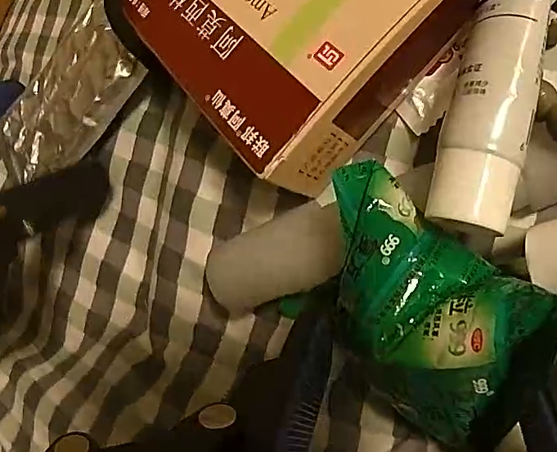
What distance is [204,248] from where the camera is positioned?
154 millimetres

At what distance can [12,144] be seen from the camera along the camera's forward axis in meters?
0.20

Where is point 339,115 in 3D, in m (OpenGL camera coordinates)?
(0.014, 0.025, -0.114)

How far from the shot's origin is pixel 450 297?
0.311 feet

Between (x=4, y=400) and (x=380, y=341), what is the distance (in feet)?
0.49

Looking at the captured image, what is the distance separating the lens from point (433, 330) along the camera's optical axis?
9.4cm

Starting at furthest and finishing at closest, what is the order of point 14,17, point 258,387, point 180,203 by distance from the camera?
point 14,17
point 180,203
point 258,387

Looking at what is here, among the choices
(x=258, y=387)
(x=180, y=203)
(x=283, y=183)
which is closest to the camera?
(x=258, y=387)

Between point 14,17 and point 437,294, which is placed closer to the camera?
point 437,294

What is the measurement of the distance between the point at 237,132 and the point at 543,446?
9.4 cm

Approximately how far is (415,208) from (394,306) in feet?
0.07

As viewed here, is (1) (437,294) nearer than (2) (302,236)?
Yes

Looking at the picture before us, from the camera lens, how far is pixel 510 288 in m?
0.09

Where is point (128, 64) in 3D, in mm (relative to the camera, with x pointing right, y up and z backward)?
(-55, 55, -168)

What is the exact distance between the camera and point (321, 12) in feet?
0.37

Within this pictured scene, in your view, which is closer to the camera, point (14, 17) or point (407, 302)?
point (407, 302)

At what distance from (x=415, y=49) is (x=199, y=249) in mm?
87

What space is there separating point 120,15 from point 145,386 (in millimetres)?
119

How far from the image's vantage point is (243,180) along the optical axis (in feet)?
0.49

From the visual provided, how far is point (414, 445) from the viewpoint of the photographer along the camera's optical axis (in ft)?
0.38

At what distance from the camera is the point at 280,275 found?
131 millimetres

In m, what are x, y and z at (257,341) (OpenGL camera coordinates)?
(-0.007, -0.033, -0.145)
